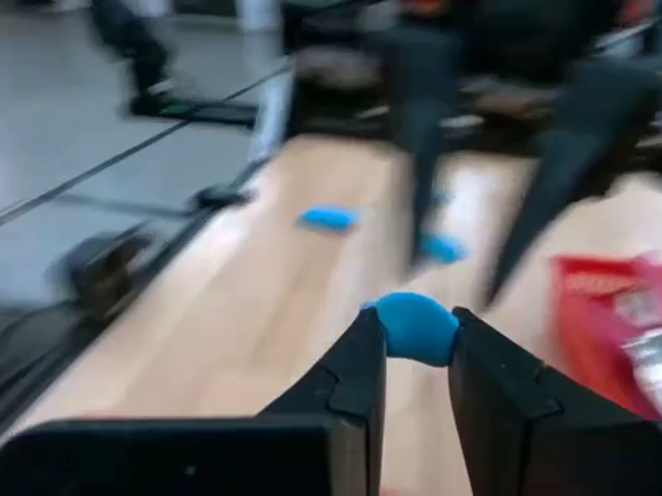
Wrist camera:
Tell me how far into the scene the spot at (x=55, y=24) sits, measured from the camera. Use m. Round it. Digits only.
Answer: 5.1
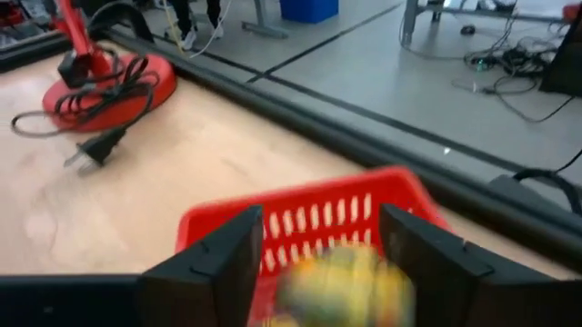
Tell me how far into the scene the spot at (x=546, y=43) sits, measured from the camera. Use m. Round it. Digits only.
Answer: 2.0
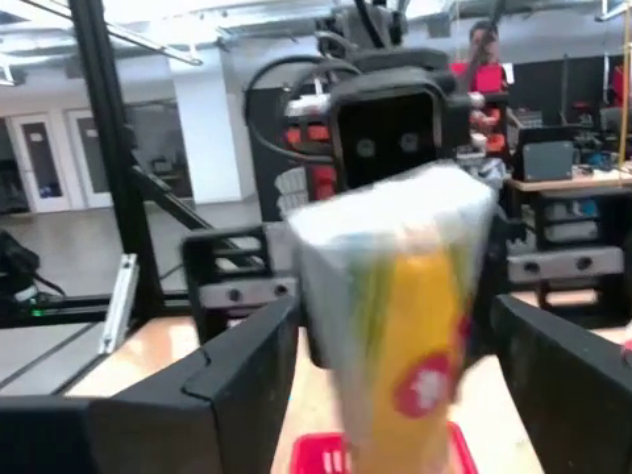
Tell me how far into the scene the spot at (x=181, y=190) sits, measured from the camera. Use m. Round it. Digits only.
Answer: 5.2
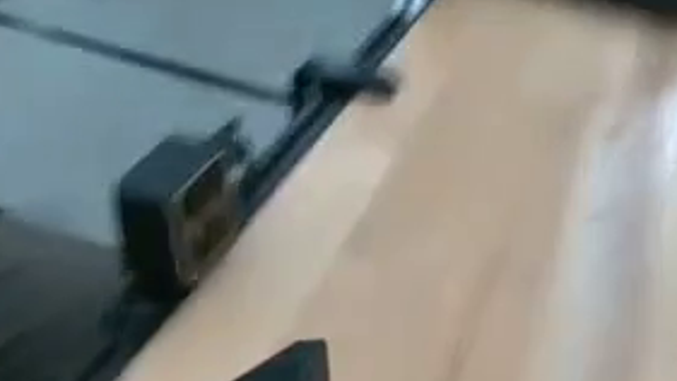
Tell me how far into the scene the spot at (x=557, y=78) sits, measured from the camera. Use m. Round it. Digits only.
Answer: 0.5
